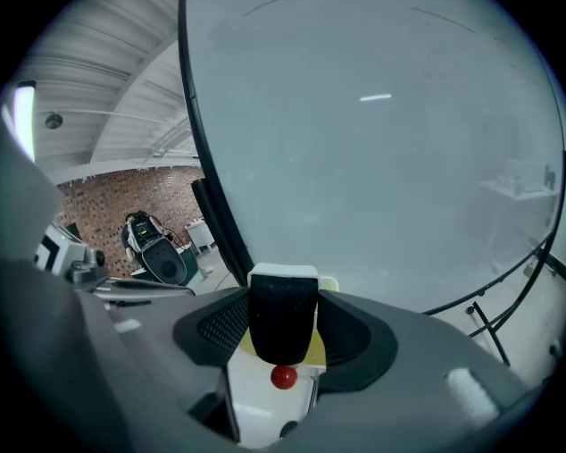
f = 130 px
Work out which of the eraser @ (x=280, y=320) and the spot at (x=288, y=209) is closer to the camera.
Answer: the eraser @ (x=280, y=320)
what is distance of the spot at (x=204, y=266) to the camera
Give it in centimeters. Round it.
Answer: approx. 238 centimeters
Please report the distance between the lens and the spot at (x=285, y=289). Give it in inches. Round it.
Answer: approx. 3 inches
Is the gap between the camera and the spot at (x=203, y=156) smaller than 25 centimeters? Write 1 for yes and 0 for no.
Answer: 1
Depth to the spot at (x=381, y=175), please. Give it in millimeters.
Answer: approx. 104 millimeters
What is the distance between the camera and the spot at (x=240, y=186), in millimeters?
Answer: approx. 148 millimeters
